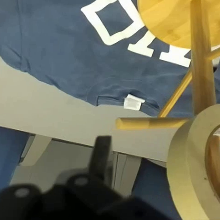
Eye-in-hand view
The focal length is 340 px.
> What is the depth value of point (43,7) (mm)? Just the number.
507
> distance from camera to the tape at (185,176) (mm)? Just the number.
220
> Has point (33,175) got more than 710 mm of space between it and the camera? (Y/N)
Y.
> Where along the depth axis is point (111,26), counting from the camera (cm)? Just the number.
51
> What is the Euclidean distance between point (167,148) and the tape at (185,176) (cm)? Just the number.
55
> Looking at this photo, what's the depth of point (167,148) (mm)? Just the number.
764
